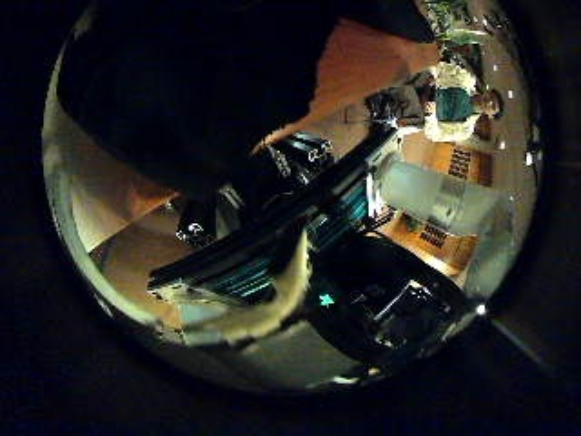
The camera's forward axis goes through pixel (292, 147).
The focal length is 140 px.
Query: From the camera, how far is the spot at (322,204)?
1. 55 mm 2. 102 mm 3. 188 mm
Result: 3
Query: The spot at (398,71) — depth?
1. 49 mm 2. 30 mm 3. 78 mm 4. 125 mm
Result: 4
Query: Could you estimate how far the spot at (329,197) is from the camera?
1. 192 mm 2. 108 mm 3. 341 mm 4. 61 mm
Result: 1
